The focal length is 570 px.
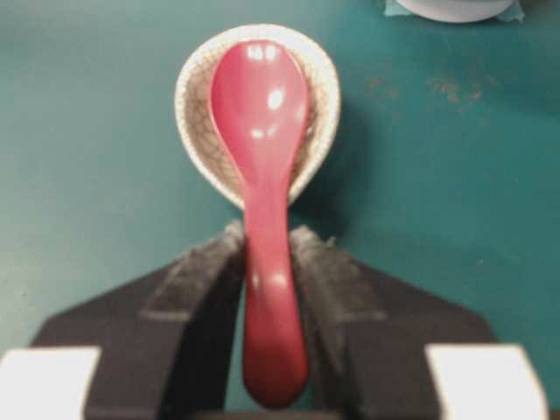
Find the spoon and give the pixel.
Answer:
(263, 131)

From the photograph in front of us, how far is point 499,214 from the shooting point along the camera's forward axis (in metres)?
0.217

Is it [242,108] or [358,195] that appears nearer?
[242,108]

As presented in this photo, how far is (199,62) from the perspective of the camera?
0.233 m

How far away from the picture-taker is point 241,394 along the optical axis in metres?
0.186

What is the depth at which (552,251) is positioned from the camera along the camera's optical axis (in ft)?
0.680

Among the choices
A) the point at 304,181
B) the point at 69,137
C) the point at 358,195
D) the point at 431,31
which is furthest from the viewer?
the point at 431,31

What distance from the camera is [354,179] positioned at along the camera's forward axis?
229mm

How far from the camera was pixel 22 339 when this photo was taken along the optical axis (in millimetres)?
195

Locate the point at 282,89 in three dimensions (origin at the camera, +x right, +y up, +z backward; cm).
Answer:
(0.2, 4.6, -20.6)

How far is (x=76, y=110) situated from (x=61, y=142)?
0.062 feet

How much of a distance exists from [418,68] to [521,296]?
118mm

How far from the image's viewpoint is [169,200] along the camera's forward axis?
0.744ft

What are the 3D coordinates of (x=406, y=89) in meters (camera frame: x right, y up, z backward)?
(0.058, 0.058, -0.256)

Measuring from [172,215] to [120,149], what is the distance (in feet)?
0.144

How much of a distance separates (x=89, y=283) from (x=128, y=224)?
28mm

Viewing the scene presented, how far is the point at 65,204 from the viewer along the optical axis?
0.228 metres

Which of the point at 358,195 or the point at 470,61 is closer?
the point at 358,195
